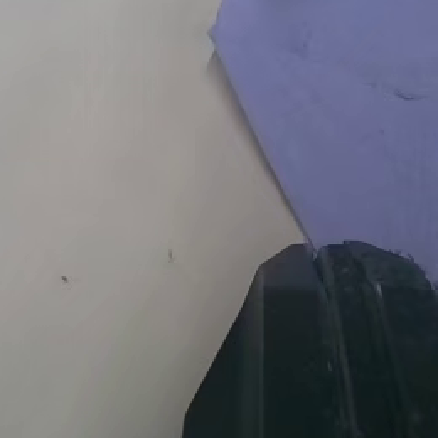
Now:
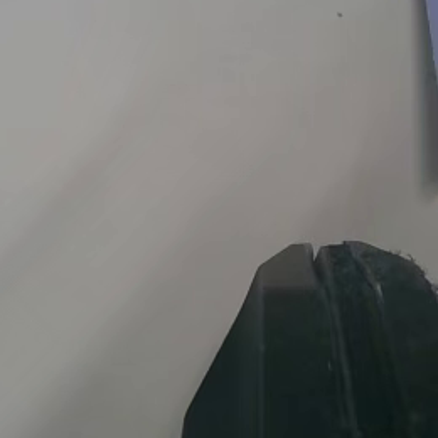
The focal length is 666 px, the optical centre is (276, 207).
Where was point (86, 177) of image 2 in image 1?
out of view
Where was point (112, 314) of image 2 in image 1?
out of view
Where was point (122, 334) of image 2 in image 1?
out of view
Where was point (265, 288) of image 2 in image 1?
on the gripper
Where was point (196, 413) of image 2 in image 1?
on the gripper
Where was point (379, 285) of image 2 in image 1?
on the gripper
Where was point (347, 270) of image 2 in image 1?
on the gripper
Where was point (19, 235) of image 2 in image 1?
out of view
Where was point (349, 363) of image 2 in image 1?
on the gripper
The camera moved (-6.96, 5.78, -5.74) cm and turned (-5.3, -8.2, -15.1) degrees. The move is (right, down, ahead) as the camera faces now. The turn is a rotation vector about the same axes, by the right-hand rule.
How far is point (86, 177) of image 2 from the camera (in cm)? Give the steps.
Match in image 1: out of view, so can't triangulate
Depth ≈ 15.2 cm
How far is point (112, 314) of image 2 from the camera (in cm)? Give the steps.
Match in image 1: out of view, so can't triangulate
Depth ≈ 13.7 cm
